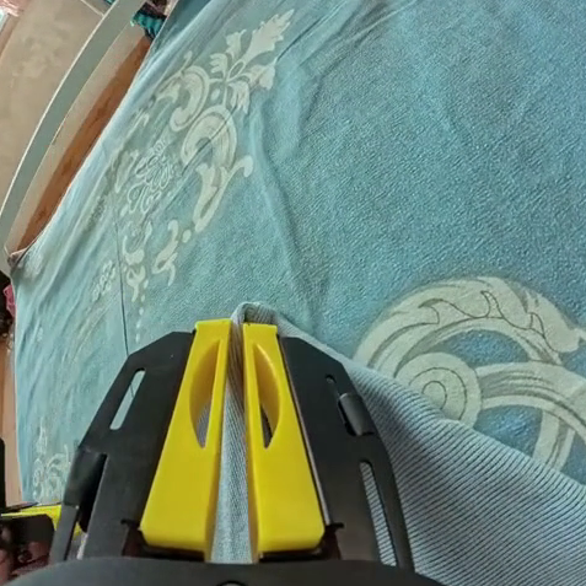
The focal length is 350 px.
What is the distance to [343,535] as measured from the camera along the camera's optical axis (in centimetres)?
5.7

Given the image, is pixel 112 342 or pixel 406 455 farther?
pixel 112 342

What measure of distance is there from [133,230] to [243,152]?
167mm

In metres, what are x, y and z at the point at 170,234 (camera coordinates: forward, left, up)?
(0.306, 0.113, 0.057)

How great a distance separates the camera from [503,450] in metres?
0.114

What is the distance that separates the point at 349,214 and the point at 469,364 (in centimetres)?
10.4

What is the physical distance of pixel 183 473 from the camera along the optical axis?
63 millimetres

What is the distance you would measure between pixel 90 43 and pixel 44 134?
0.571 feet

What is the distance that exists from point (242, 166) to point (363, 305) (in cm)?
15.6

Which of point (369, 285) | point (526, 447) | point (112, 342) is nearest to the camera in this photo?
point (526, 447)

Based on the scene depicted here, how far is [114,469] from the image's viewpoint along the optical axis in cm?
6.0

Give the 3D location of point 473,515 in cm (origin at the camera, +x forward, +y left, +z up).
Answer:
(11.1, -7.7, -8.5)

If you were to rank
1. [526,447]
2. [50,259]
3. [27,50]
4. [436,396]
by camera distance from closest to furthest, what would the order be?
[526,447], [436,396], [50,259], [27,50]

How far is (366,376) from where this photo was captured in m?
0.153

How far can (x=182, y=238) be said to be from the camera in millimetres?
292

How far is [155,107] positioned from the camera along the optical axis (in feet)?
1.278

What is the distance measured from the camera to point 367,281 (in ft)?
0.594

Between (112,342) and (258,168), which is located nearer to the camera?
(258,168)

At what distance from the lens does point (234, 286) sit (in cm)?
24.0

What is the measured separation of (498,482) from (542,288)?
0.081 meters

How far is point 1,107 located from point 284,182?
3.155m

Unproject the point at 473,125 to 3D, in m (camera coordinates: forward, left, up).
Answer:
(0.162, -0.098, 0.089)

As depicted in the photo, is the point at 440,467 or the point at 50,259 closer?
the point at 440,467
